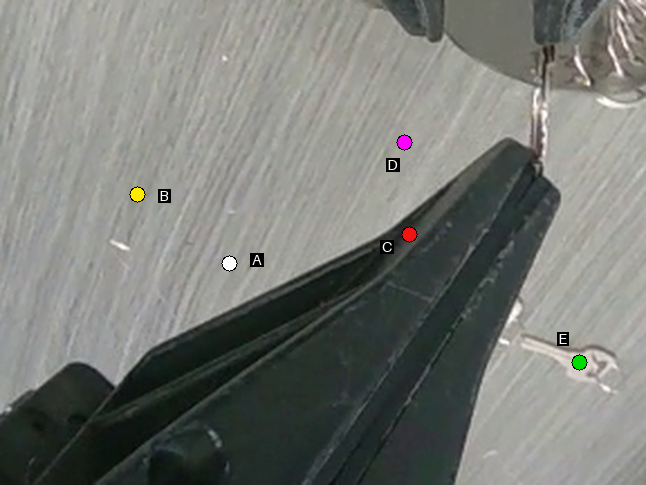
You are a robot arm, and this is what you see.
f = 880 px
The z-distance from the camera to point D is 354 mm.
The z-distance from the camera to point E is 439 mm.
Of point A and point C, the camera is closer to point C.
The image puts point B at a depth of 384 mm.
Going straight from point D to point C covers 218 mm.
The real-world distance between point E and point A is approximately 179 mm.
